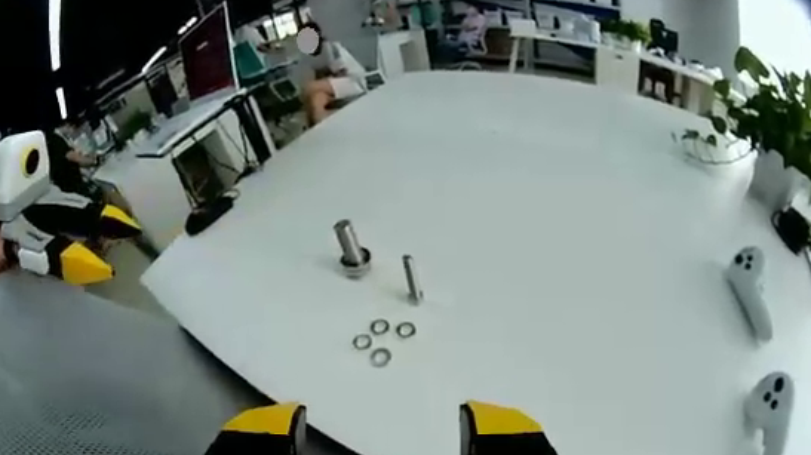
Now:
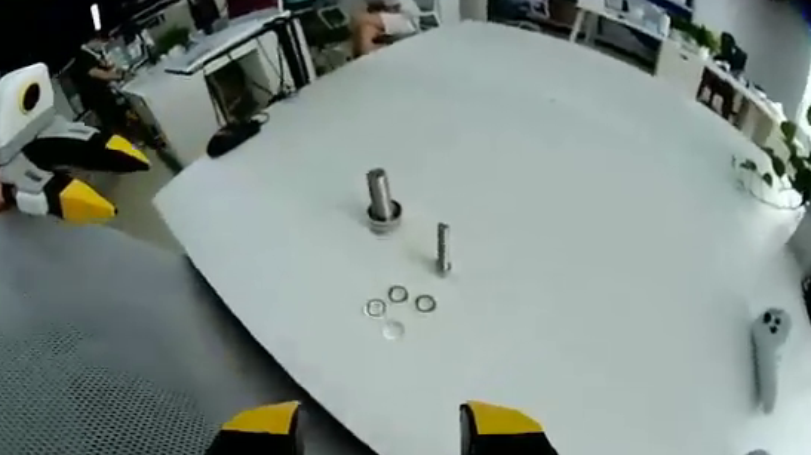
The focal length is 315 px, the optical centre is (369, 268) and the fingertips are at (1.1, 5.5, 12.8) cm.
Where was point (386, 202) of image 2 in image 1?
[355, 248]
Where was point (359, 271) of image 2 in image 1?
[339, 313]
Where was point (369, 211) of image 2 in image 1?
[342, 260]
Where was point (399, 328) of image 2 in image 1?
[385, 356]
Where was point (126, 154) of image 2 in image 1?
[121, 222]
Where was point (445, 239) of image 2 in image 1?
[412, 269]
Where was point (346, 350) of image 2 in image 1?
[340, 383]
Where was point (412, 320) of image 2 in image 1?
[396, 347]
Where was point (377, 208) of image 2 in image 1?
[348, 255]
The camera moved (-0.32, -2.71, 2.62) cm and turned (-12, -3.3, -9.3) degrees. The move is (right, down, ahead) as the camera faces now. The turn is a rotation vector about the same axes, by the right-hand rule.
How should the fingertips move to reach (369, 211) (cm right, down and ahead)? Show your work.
Match in image 1: (342, 260)
Lens distortion: small
Corrected for the turn = (342, 260) rotated by (12, 3.3, 9.3) degrees = (367, 190)
Disparity in y = 190 − 211 = -21 px
Pixels from centre = 190 − 268 = -78 px
Depth = (focal length × move down − pixels from centre × move ahead) ÷ disparity = (315 × (-2.71) − (-78) × 2.62) ÷ (-21) = (-853.65 − (-204.36)) ÷ (-21) = -649.29 ÷ (-21) = 30.9 cm
Right of the camera = (x − centre x) × depth ÷ focal length = (369 − 369) × 30.9 ÷ 315 = 0.0 cm
Down from the camera = (y − centre y) × depth ÷ focal length = (211 − 268) × 30.9 ÷ 315 = -5.6 cm
From the fingertips = (right, down, depth) − fingertips = (0.0, -5.6, 30.9) − (1.1, 5.5, 12.8) = (-1.1, -11.1, 18.1) cm
Between the fingers? no
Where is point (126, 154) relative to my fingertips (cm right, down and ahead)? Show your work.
Match in image 1: (121, 222)
Lens distortion: too large to triangulate
Estimated depth ≈ 19.0 cm
Right of the camera ≈ -20.1 cm
Down from the camera ≈ -9.5 cm
From the fingertips = (right, down, depth) − fingertips = (-20.1, -9.5, 19.0) − (1.1, 5.5, 12.8) = (-21.2, -15.0, 6.2) cm
Between the fingers? no
